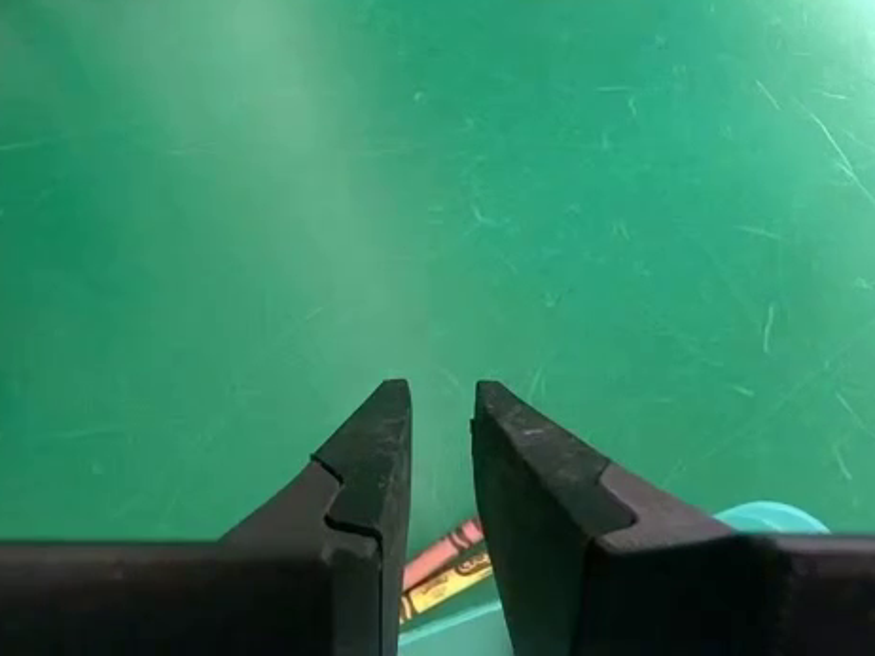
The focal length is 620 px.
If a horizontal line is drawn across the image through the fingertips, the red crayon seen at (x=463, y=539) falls below it.
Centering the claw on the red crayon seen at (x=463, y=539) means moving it 2cm to the right and 11cm down.
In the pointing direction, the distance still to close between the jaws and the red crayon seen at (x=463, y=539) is 9cm.
